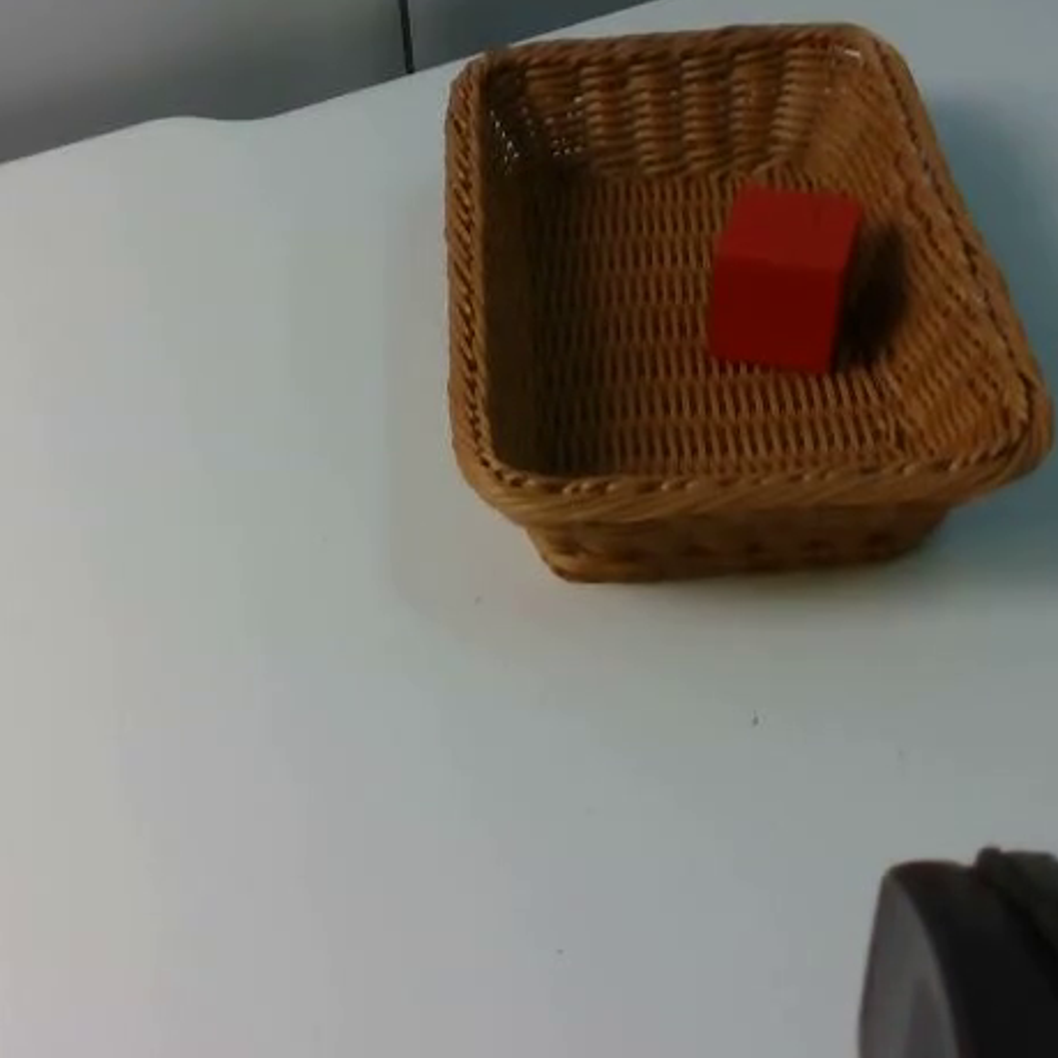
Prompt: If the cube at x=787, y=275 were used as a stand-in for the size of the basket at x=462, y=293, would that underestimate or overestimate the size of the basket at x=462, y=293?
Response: underestimate

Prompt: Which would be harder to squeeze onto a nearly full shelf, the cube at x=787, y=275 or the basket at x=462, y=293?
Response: the basket

